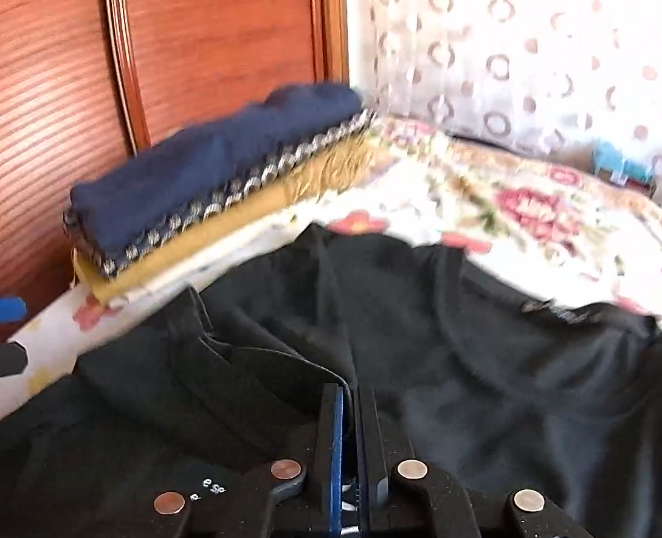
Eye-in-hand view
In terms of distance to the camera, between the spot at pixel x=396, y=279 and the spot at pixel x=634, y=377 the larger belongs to the spot at pixel x=396, y=279.
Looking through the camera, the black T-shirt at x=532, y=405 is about eighteen centimetres away.
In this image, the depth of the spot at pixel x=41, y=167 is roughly fifty-eight centimetres.
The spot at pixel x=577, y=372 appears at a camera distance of twenty centimetres.
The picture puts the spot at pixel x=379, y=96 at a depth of two hundred six centimetres.
